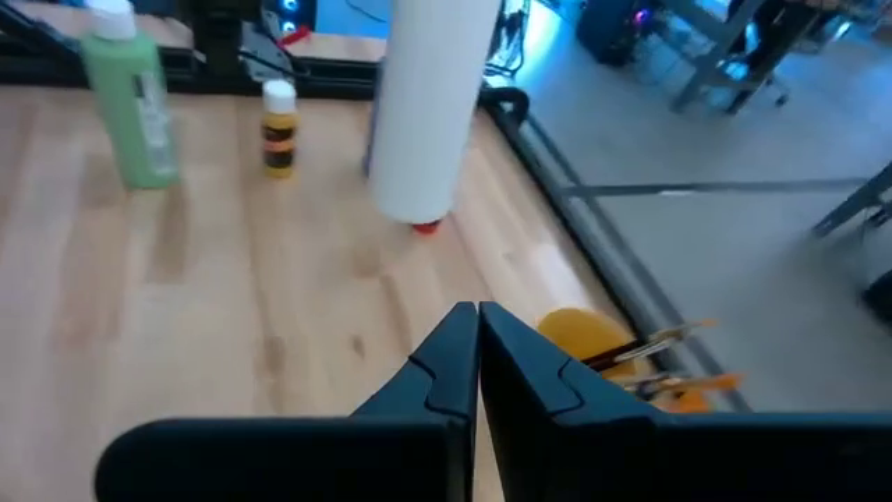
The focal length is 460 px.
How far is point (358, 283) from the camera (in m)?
0.42
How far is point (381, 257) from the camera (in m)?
0.45
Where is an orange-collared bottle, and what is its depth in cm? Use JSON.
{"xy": [280, 95], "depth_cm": 42.2}
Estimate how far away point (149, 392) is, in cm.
31.4
